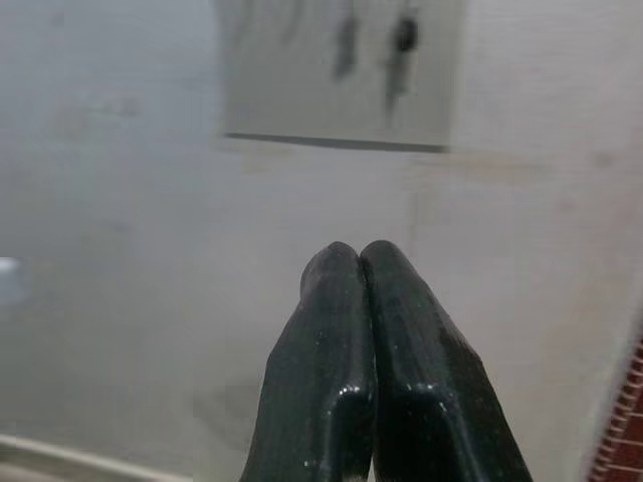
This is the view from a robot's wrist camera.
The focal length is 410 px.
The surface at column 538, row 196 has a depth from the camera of 0.43 m.
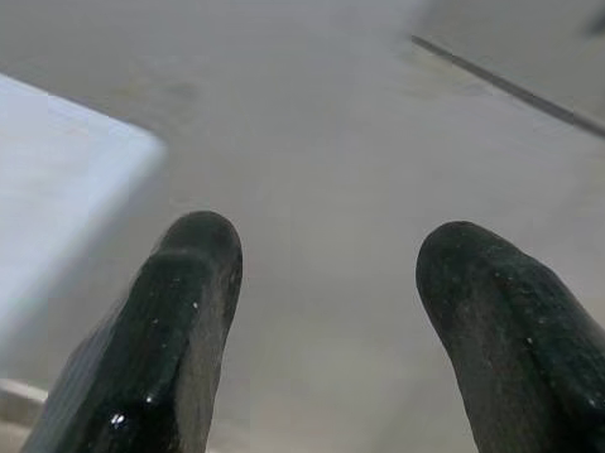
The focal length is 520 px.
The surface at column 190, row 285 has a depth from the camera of 0.07 m.
